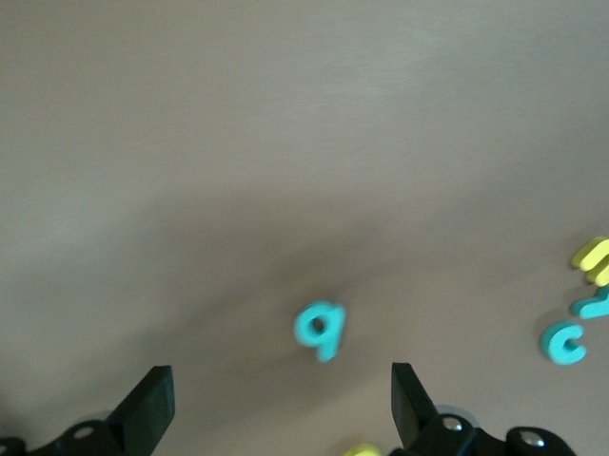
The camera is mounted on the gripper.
1. Estimate the real-world distance between the surface at [444, 383] and the surface at [384, 142].
A. 0.101 m B. 0.152 m
B.
2. Using depth, how far is the surface at [22, 401] from the surface at [147, 76]?
A. 0.138 m B. 0.200 m
B.
3. Camera-to-surface at [284, 261] range?
A. 0.049 m B. 0.100 m C. 0.207 m D. 0.023 m
C.
4. Of the surface at [444, 383] and the surface at [147, 138], which sits deeper in the scene?
A. the surface at [444, 383] B. the surface at [147, 138]
A.
5. Is the surface at [477, 258] more in the foreground than the surface at [147, 76]?
A. No B. Yes
A.
6. What's the camera's distance to the surface at [384, 142]?
A. 0.141 m B. 0.198 m
B.
7. distance from camera to the surface at [22, 401]?
A. 0.342 m B. 0.545 m C. 0.214 m
C.
